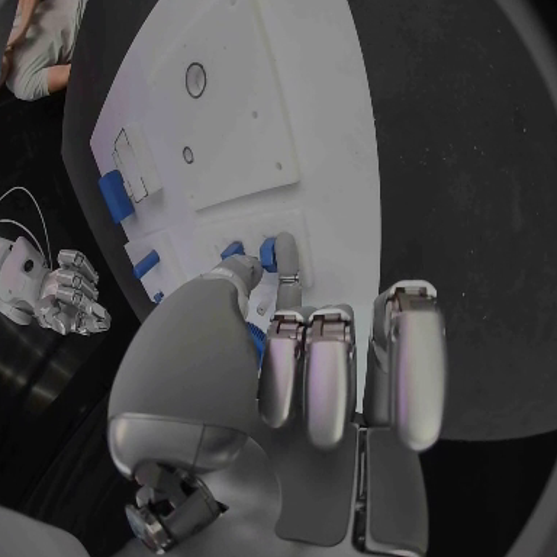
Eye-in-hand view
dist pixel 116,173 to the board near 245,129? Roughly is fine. around 21 centimeters
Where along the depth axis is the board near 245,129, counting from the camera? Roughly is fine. around 11 centimeters
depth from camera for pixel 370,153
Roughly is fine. around 10 centimeters
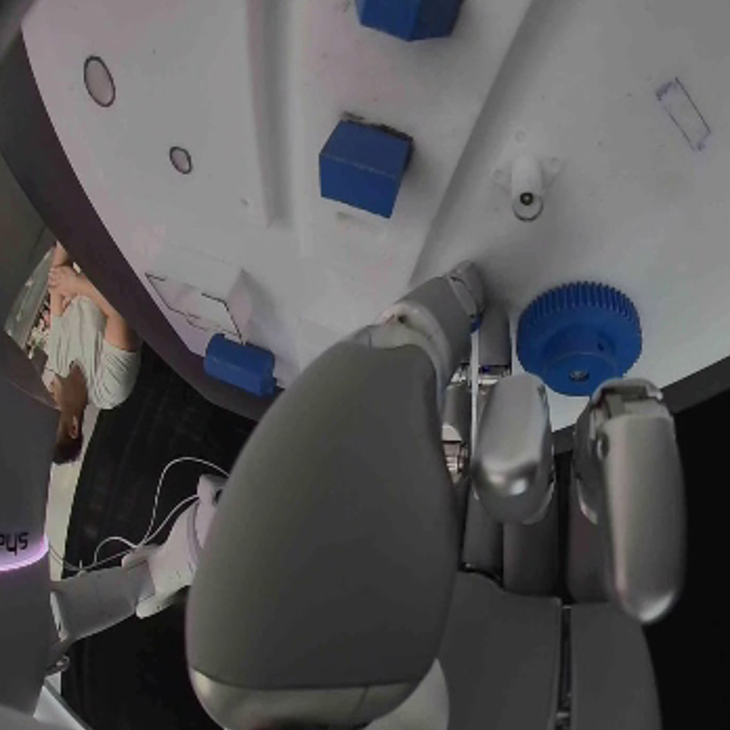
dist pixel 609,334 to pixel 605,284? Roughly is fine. around 2 centimeters
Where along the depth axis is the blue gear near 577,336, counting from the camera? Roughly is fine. around 10 centimeters
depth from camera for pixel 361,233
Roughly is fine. around 11 centimeters
